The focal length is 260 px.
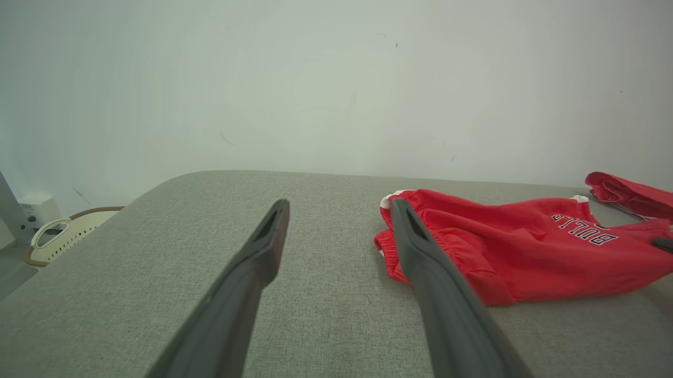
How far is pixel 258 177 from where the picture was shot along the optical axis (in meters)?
0.44

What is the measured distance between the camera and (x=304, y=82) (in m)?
0.56

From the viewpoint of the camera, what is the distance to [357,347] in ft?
0.62

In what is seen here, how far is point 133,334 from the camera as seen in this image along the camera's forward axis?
188 mm

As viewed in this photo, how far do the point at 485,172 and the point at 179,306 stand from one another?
685mm

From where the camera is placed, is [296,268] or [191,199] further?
[191,199]

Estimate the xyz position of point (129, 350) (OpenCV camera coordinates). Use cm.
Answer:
(-15.2, 11.2, 17.8)

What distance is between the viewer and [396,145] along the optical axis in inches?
24.21

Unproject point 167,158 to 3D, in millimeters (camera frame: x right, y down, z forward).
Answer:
(-419, -100, 626)

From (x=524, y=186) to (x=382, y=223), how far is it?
0.34 meters

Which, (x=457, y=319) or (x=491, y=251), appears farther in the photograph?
(x=491, y=251)

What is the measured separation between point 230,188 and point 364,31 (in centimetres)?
42.2

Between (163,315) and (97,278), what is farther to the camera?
(97,278)

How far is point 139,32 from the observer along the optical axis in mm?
524

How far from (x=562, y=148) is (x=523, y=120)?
0.14 m

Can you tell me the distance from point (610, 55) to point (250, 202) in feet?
2.68

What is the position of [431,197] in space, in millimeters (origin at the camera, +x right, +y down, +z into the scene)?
(105, -2, 278)

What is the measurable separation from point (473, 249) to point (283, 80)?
51.3 cm

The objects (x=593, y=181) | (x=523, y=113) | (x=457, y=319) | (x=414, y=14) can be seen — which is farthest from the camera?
(x=523, y=113)

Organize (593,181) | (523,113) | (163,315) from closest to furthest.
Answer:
(163,315) < (593,181) < (523,113)

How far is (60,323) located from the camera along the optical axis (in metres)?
0.19

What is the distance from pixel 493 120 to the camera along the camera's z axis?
0.59m

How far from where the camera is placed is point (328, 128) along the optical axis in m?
0.60
